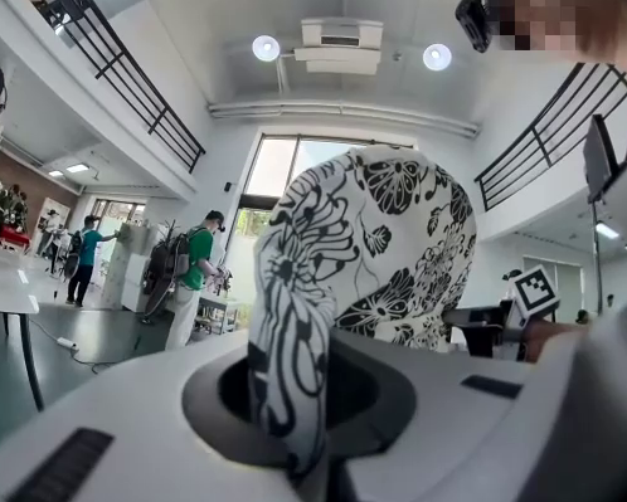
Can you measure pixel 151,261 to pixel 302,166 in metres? 3.36 metres
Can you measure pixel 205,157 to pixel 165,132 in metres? 1.16 metres
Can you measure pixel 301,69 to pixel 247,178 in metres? 2.95 metres
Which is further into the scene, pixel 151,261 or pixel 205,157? pixel 205,157
